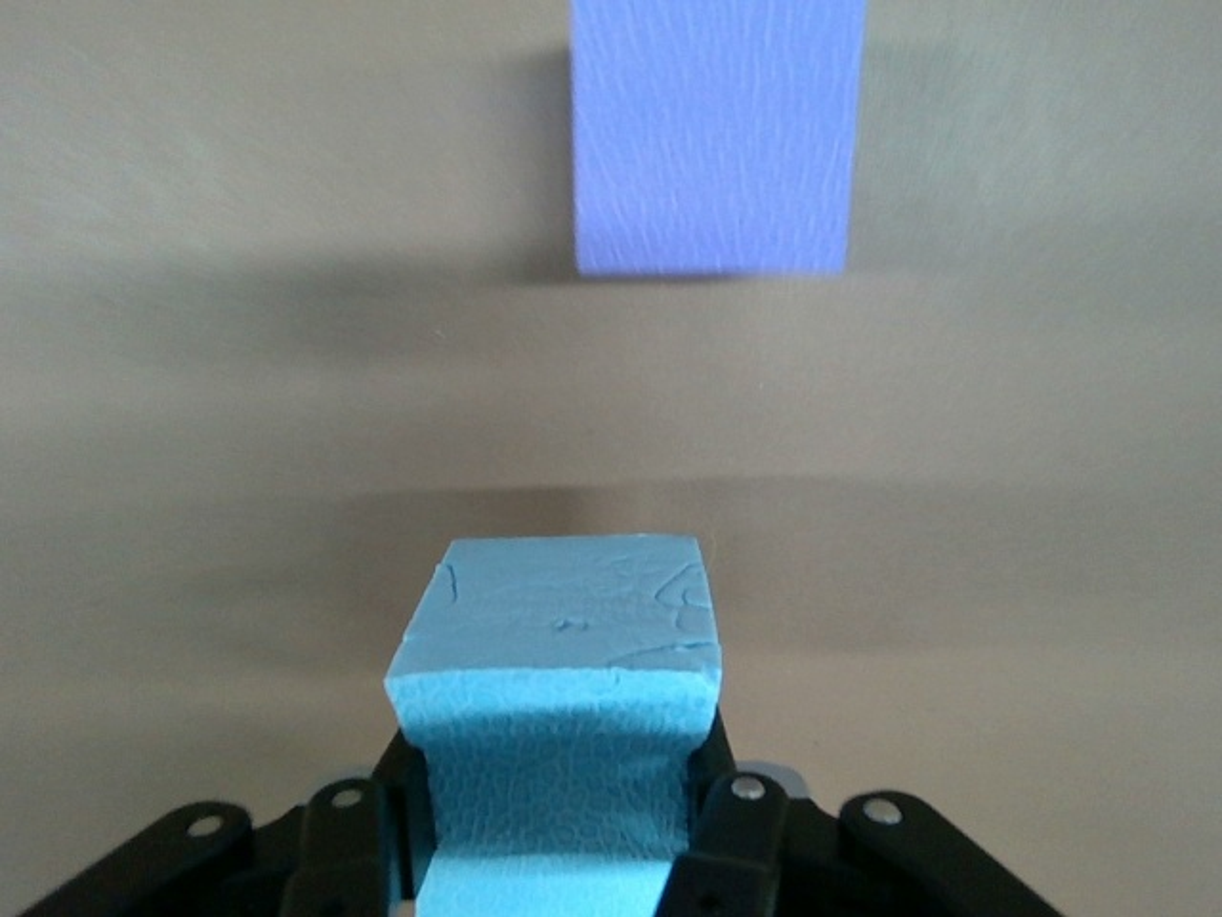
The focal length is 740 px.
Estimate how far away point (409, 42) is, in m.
0.20
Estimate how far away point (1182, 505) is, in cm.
23.4
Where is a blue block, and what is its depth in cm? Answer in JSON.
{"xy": [715, 109], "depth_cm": 14.4}
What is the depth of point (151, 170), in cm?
20.7
